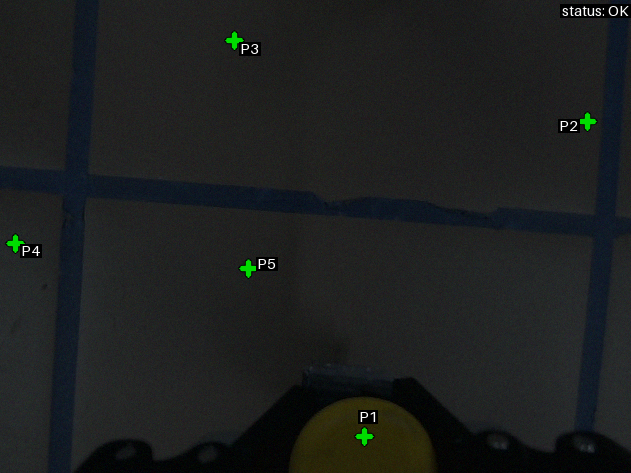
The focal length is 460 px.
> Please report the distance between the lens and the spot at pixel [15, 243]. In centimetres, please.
20.0 centimetres.
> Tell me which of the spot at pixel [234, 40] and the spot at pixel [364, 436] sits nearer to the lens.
The spot at pixel [364, 436].
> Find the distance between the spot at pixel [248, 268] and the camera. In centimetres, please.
20.5 centimetres.
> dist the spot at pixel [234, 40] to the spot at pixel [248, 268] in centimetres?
10.0 centimetres.
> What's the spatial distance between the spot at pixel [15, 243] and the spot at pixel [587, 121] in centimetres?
26.2 centimetres.
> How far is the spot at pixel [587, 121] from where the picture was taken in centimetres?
20.9 centimetres.
